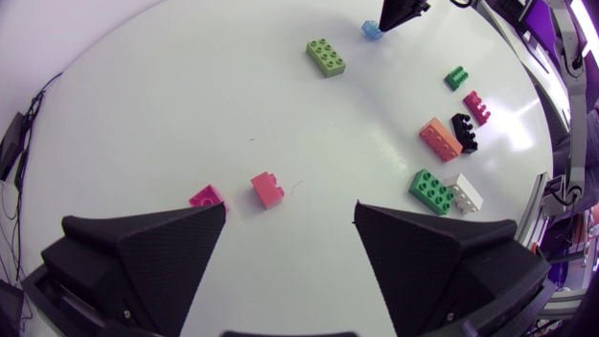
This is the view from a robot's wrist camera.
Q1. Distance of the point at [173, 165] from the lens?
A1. 24.2 cm or so.

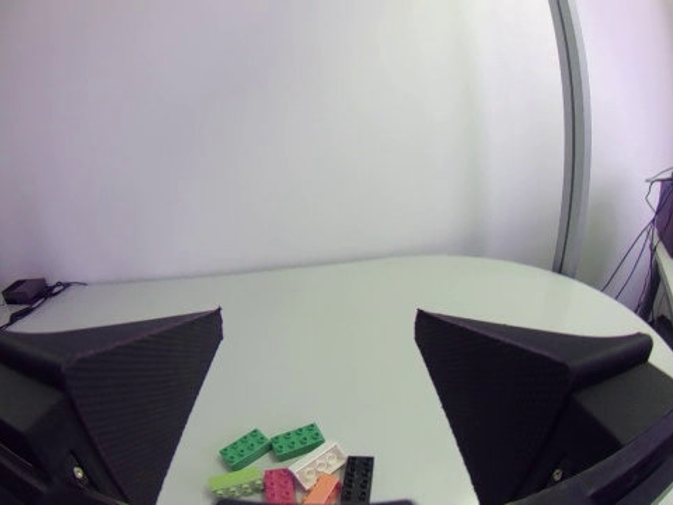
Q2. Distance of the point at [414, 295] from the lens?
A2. 66.1 cm or so.

